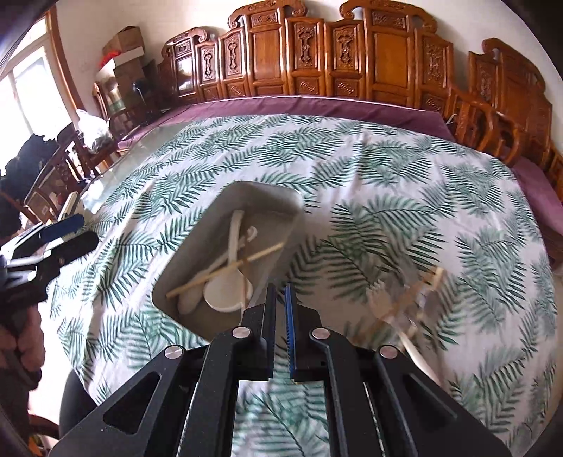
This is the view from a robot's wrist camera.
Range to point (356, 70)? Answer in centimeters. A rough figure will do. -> Its depth is about 83 cm.
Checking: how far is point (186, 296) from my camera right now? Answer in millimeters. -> Close to 247 mm.
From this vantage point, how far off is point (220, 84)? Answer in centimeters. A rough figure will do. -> Roughly 116 cm from the viewpoint.
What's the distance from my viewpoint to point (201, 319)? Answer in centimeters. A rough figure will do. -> I'd estimate 24 cm.
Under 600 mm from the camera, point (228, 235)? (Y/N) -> Y
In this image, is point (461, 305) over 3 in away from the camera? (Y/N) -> Y
